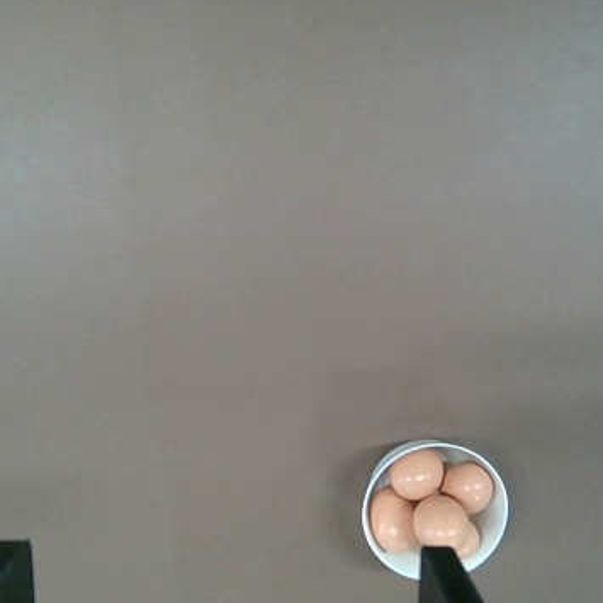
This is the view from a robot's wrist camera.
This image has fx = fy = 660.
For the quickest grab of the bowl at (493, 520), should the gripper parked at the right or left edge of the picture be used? right
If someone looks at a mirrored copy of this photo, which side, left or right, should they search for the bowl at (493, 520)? left
